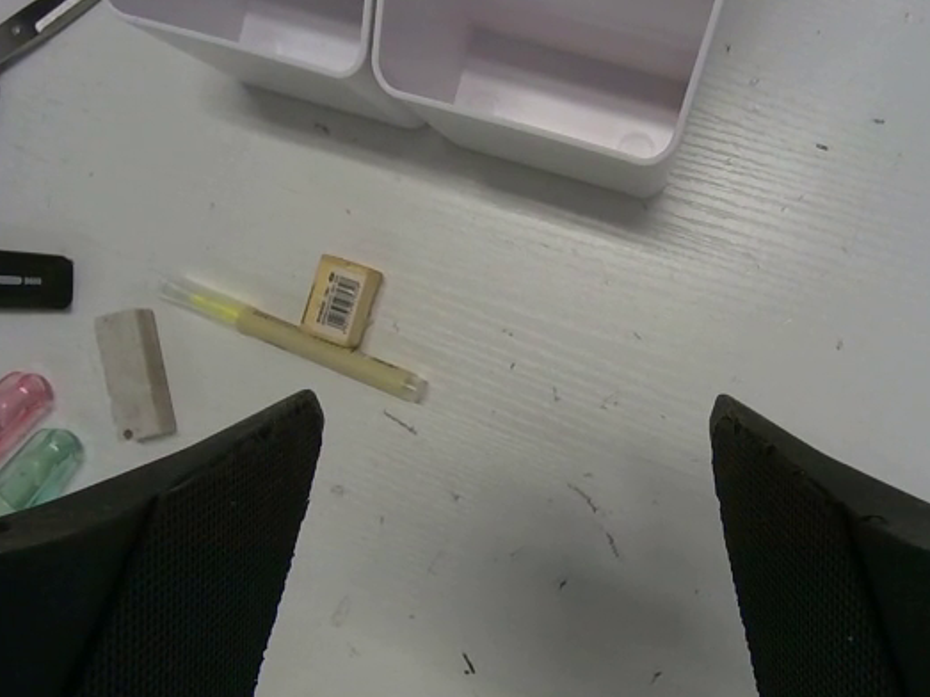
1. How much jaw opening does the grey eraser require?
a. 53 millimeters
b. 24 millimeters
b.
2. Let me know the depth of the scissors.
a. 301 millimeters
b. 520 millimeters
c. 174 millimeters
a.
3. Tell me the actual length of the grey eraser.
a. 138 millimeters
b. 55 millimeters
c. 87 millimeters
b.
